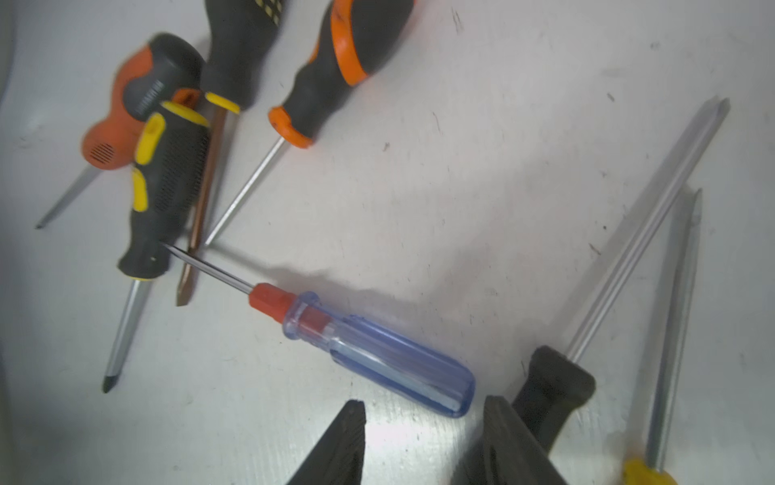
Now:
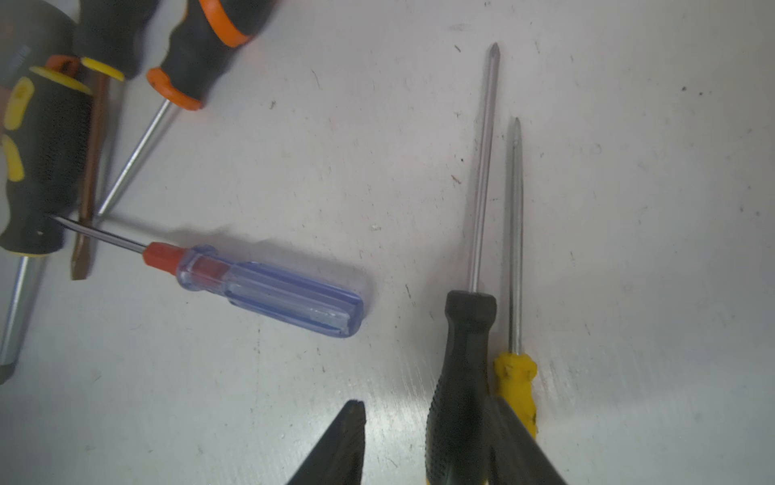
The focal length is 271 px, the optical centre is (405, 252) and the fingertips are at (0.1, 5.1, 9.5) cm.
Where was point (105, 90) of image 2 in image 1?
[221, 122]
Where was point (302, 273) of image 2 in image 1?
[404, 331]
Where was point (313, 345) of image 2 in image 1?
[409, 410]
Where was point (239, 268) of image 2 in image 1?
[346, 326]
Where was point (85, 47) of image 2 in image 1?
[211, 83]
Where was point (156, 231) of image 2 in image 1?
[257, 266]
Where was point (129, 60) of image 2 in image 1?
[245, 92]
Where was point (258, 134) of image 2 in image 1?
[368, 177]
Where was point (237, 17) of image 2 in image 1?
[366, 57]
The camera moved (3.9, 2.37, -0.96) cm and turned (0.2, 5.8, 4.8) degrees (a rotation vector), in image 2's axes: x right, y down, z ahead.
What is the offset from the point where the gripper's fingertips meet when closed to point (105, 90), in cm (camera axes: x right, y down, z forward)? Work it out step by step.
In image 1: (221, 122)
Lens distortion: small
Corrected for the turn = (221, 122) rotated by (-0.2, -5.8, -4.8) degrees = (167, 131)
Disparity in x = 167 - 105 = 62 px
Pixels from centre = 167 - 405 = -238 px
Depth = (focal length · move right - pixels from centre · move ahead) / disparity = (271 · 3.9 - (-238) · (-0.96)) / 62 = (1056.9 - 228.48) / 62 = 828.42 / 62 = 13.4 cm
Right of the camera ≈ -14.9 cm
Down from the camera ≈ -7.5 cm
From the fingertips = (right, down, depth) - fingertips = (-14.9, -7.5, 13.4) - (0.1, 5.1, 9.5) = (-15.0, -12.6, 3.9) cm
Between the fingers? no
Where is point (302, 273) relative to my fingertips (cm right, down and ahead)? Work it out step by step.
In image 1: (404, 331)
Lens distortion: small
Corrected for the turn = (404, 331) rotated by (-0.2, -5.8, -4.8) degrees = (383, 333)
Disparity in x = 383 - 302 = 81 px
Pixels from centre = 383 - 405 = -22 px
Depth = (focal length · move right - pixels from centre · move ahead) / disparity = (271 · 3.9 - (-22) · (-0.96)) / 81 = (1056.9 - 21.12) / 81 = 1035.78 / 81 = 12.8 cm
Right of the camera = (x - centre x) · depth / focal length = (302 - 405) · 12.8 / 271 = -4.9 cm
Down from the camera = (y - centre y) · depth / focal length = (273 - 252) · 12.8 / 271 = 1.0 cm
From the fingertips = (right, down, depth) - fingertips = (-4.9, 1.0, 12.8) - (0.1, 5.1, 9.5) = (-5.0, -4.1, 3.3) cm
Between the fingers? no
